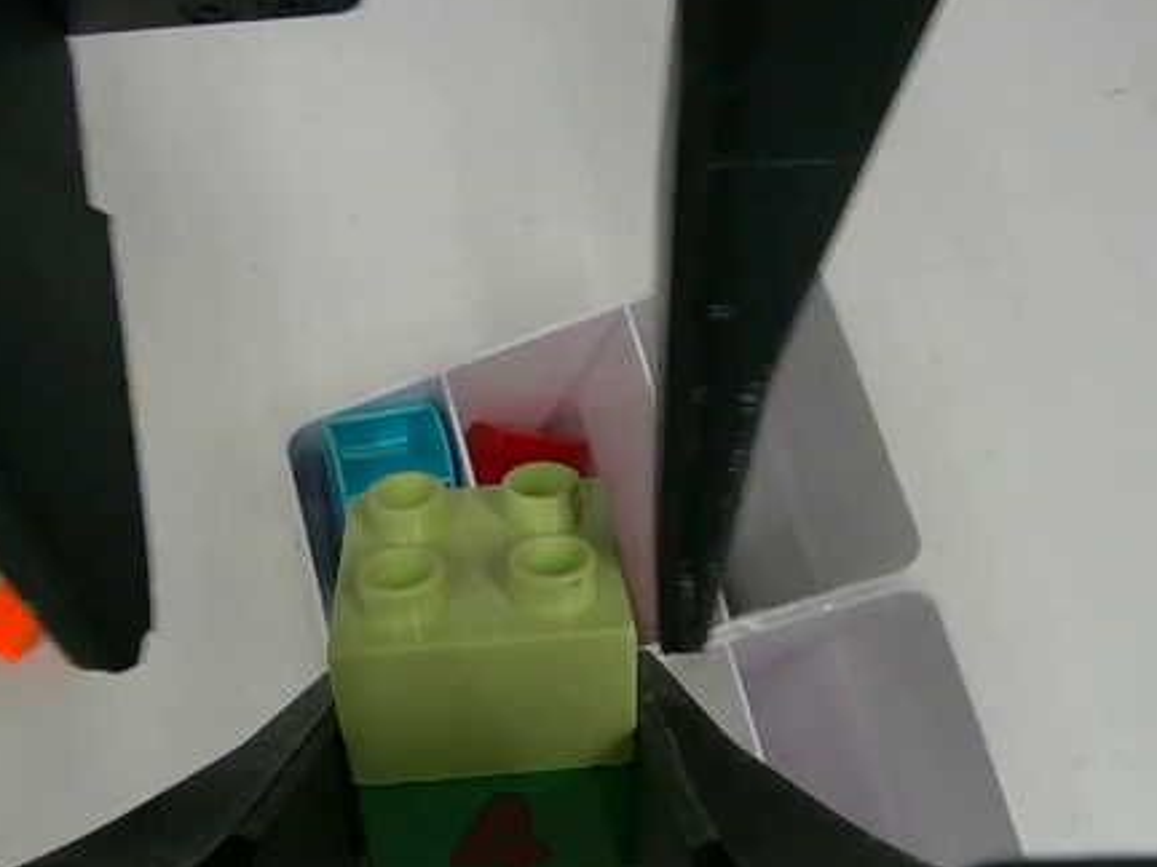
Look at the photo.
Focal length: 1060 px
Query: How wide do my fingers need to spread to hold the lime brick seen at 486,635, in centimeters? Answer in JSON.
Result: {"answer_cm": 3.1}
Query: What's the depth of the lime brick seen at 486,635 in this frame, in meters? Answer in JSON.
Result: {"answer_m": 0.108}
